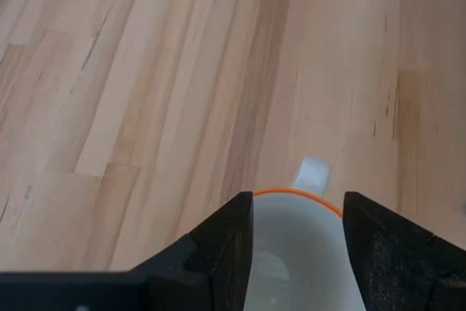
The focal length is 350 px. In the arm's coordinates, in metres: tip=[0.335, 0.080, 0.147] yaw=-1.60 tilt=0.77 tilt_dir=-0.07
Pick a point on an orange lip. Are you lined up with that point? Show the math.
Orange lip: at (290, 191)
Spot straight below the gripper: (279, 265)
Offset right in the image ≈ 0.000 m
Offset up in the image ≈ 0.022 m
Image right, in the arm's axes = (cos(yaw), sin(yaw)) = (cos(-1.60), sin(-1.60)) = (-0.029, -1.000)
Image up, in the arm's axes = (-sin(yaw), cos(yaw)) = (1.000, -0.029)
Move = offset right × image right + offset up × image up = 0.000 × (-0.029, -1.000) + 0.022 × (1.000, -0.029) = (0.022, -0.001) m
Goal = tip + move = (0.335, 0.080) + (0.022, -0.001) = (0.357, 0.079) m
Length of the move = √(0.022² + (-0.001)²) = 0.022 m
Lined up (within 0.02 m)? 0.022 ≥ 0.02, so no
